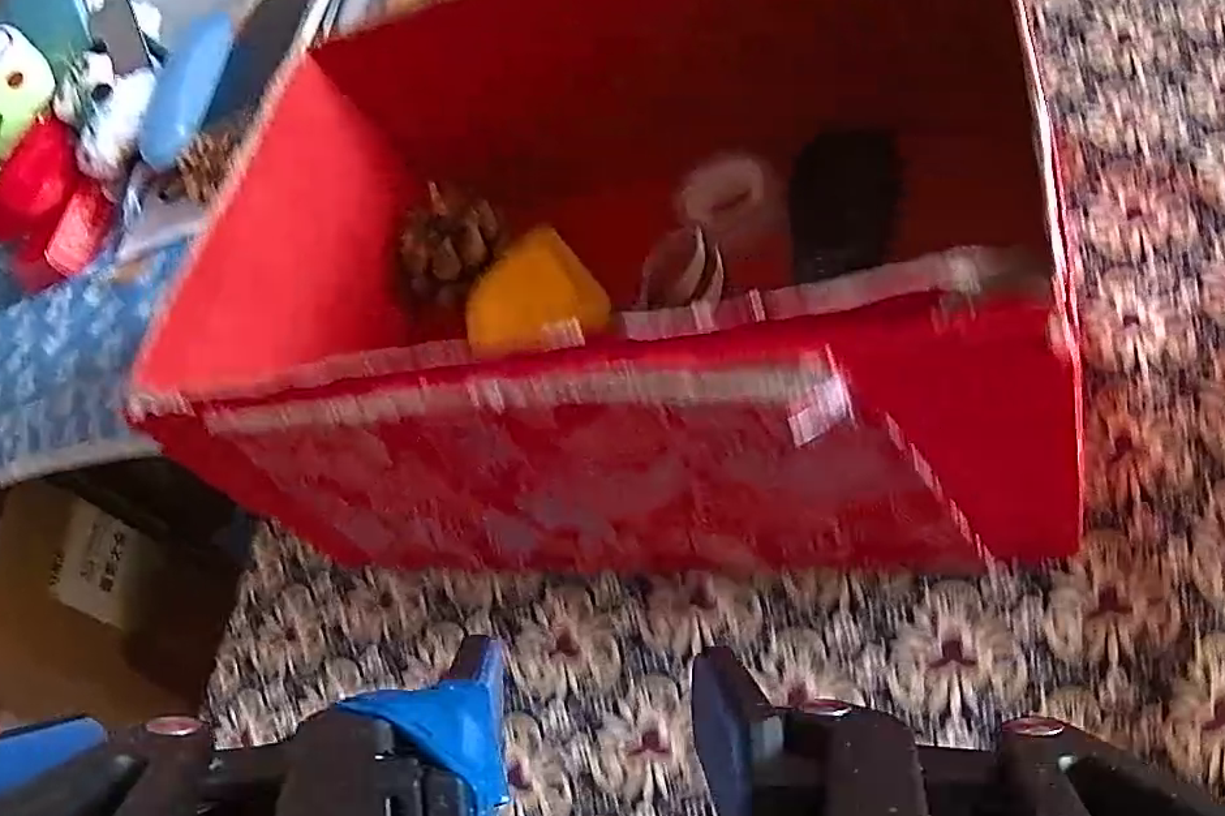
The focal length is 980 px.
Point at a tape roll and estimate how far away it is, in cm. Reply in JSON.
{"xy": [727, 188], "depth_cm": 38.6}
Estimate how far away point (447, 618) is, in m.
0.355
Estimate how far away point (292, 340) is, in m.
0.371
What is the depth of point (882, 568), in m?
0.286
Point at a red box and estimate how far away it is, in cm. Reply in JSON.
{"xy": [647, 475], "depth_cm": 25.6}
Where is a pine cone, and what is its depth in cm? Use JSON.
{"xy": [447, 247], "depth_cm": 40.2}
